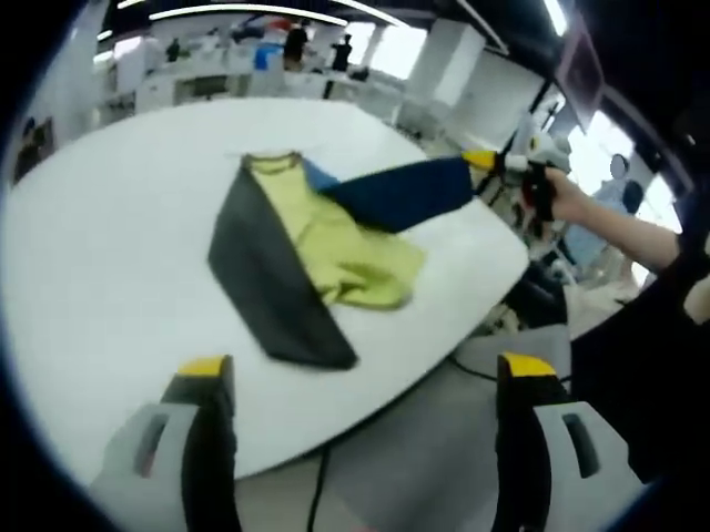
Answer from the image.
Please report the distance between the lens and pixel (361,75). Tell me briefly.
227.5 cm or so.
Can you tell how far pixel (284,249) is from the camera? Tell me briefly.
About 28.8 cm.
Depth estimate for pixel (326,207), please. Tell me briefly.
Roughly 41.5 cm.
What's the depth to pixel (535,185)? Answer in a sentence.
I'd estimate 27.0 cm.
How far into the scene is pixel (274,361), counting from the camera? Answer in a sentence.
Its depth is about 23.0 cm.
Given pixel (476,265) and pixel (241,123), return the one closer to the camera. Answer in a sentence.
Pixel (476,265) is closer.
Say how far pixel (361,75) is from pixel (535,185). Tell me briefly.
Estimated: 296.3 cm.
